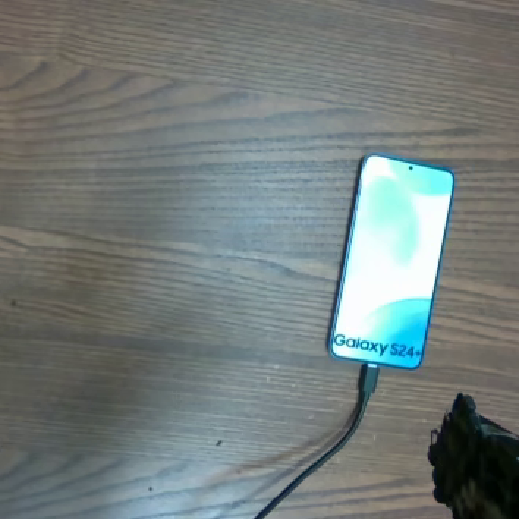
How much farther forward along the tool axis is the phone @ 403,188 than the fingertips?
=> Still 28.2 centimeters.
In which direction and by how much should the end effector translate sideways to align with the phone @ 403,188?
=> About 14.0 centimeters right.
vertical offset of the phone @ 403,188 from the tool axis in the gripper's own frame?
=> It's 3.6 centimeters down in the gripper's frame.
